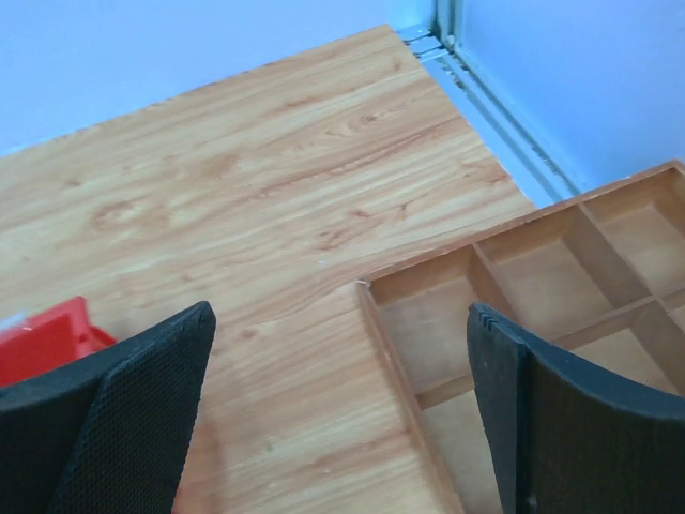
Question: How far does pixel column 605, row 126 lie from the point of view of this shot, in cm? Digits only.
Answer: 39.1

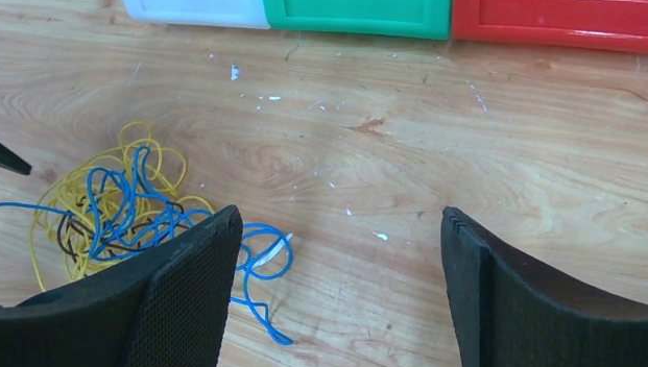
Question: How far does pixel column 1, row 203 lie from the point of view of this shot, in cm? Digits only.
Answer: 38.3

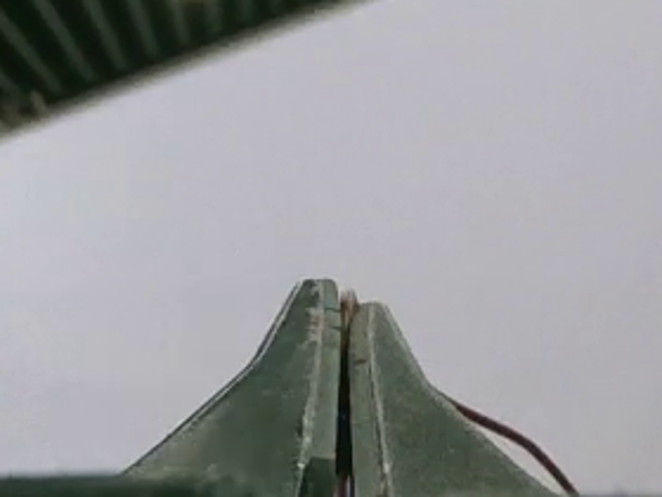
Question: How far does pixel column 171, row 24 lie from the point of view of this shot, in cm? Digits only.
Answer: 495.7

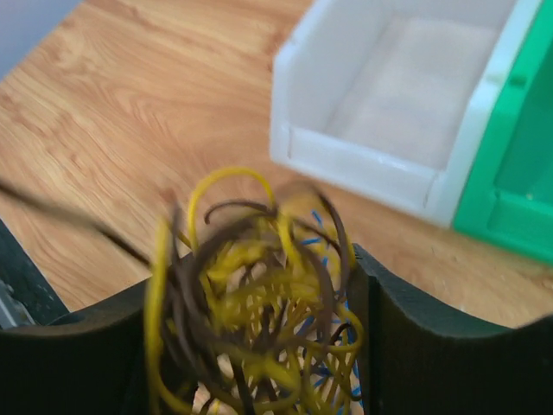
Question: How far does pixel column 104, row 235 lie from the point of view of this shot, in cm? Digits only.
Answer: 30.9

